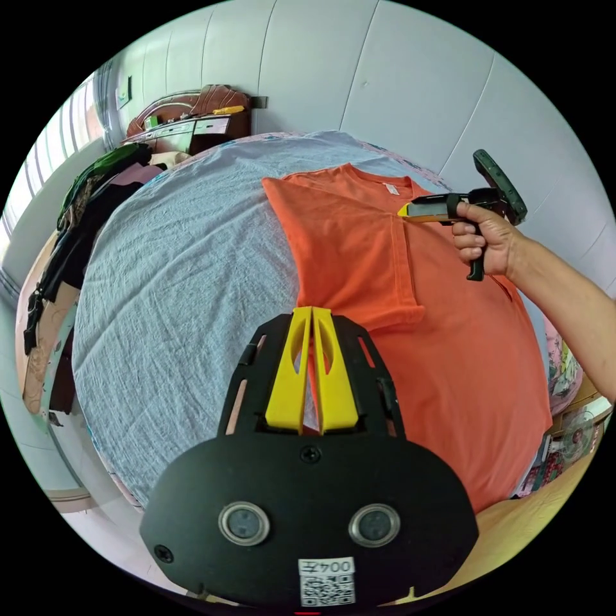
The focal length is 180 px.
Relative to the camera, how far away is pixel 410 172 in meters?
0.513

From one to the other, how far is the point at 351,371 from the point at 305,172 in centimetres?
40.8

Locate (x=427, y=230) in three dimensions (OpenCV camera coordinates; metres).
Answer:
(0.240, -0.170, 0.307)

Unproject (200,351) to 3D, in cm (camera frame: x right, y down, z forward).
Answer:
(-11.2, 3.9, 16.1)

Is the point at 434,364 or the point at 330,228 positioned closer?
the point at 434,364

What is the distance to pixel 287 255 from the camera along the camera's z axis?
0.228 m

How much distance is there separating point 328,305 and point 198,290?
0.151 metres

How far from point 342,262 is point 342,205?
13.9cm

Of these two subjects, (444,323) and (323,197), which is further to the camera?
(323,197)

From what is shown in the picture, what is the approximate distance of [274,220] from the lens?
254mm

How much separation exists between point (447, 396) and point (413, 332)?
0.302ft

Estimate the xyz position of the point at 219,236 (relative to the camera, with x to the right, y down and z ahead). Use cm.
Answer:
(-13.1, -10.8, 22.5)

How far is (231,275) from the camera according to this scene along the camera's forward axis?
0.203m

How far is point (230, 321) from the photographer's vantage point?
0.179 metres

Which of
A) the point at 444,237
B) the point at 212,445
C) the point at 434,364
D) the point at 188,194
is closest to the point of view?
the point at 212,445

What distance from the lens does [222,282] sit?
7.77 inches

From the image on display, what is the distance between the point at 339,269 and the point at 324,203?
150 mm

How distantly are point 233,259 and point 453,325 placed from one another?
1.044 ft

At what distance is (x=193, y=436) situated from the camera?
124 millimetres

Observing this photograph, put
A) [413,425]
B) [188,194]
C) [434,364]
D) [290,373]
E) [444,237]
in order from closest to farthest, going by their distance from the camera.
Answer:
[290,373], [413,425], [434,364], [188,194], [444,237]

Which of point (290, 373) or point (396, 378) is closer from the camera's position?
point (290, 373)

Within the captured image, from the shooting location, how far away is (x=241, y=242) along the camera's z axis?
8.90 inches

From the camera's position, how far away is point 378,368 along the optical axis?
0.261 ft
